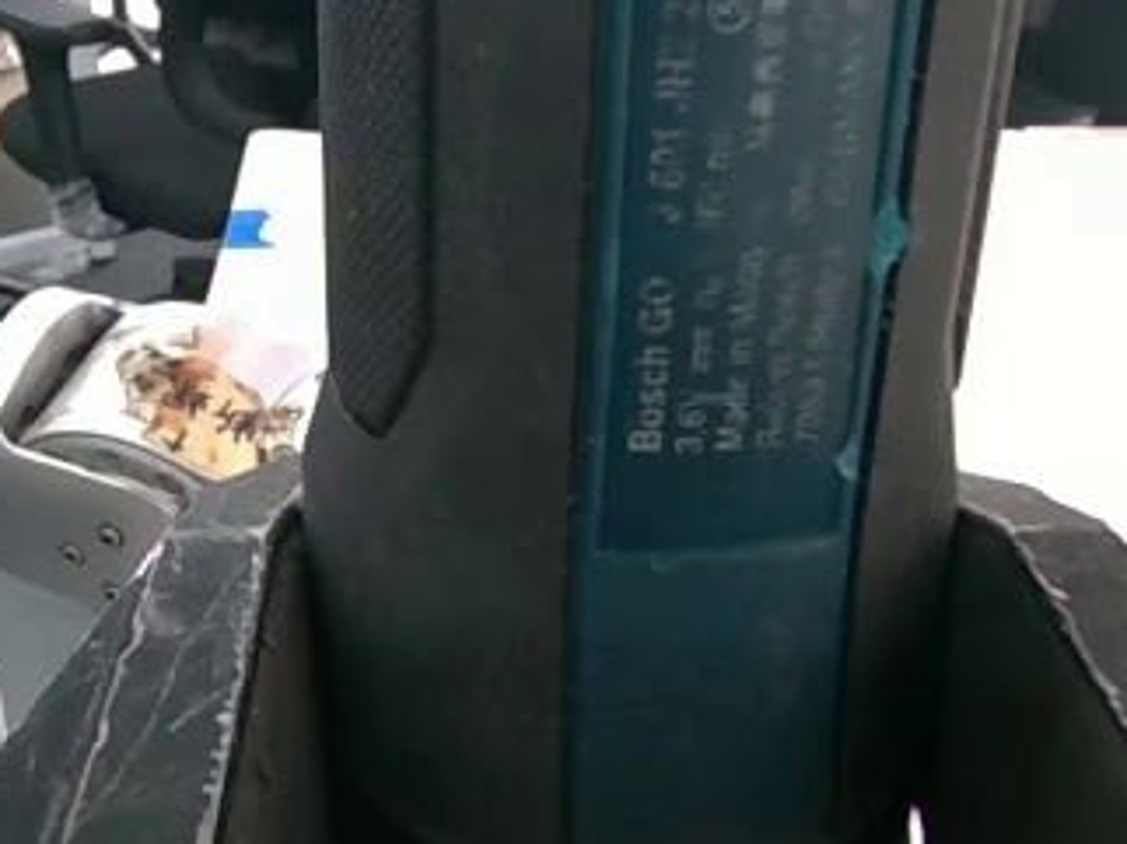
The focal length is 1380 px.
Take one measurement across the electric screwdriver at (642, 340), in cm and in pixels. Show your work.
Physical span ≈ 3.2 cm
Edge pixels: (331, 338), (958, 343)
Span in the image = √((958 - 331)² + (343 - 338)²) = 627 px
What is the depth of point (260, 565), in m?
0.074
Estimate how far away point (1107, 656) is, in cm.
6.6
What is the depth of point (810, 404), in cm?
6.6
